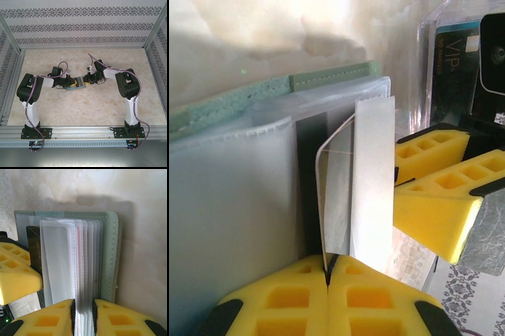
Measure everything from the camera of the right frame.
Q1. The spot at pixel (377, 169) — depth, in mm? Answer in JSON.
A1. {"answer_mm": 101}

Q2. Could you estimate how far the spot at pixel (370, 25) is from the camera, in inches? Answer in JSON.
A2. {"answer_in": 5.0}

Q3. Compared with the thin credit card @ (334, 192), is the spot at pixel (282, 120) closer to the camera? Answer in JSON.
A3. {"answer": true}

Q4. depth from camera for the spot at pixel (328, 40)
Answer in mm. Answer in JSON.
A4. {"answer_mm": 101}

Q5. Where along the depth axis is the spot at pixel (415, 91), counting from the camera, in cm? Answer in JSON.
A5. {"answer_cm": 21.6}

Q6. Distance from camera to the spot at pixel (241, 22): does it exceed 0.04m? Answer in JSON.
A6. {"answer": true}

